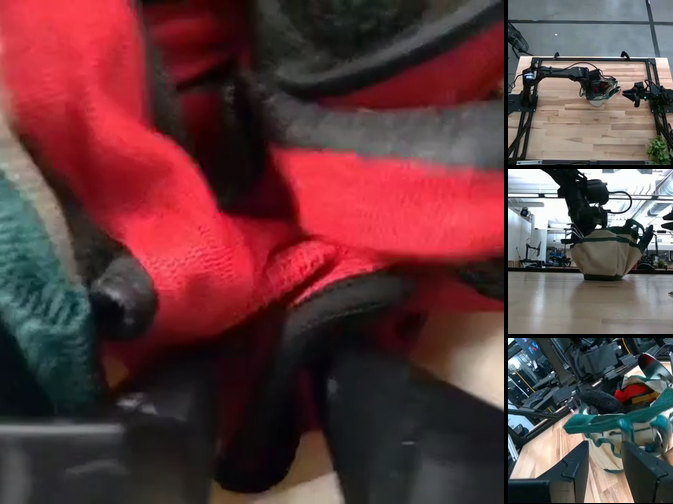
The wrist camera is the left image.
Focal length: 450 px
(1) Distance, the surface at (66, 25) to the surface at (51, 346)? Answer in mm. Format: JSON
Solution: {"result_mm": 53}
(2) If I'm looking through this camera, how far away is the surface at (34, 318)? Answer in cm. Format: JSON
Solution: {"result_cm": 7.2}
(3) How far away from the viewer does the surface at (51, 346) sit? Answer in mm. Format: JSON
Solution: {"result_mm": 73}
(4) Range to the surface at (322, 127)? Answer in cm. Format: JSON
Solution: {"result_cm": 8.7}
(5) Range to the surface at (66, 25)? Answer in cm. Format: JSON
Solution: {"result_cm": 7.3}
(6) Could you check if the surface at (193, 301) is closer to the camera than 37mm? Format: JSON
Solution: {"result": false}
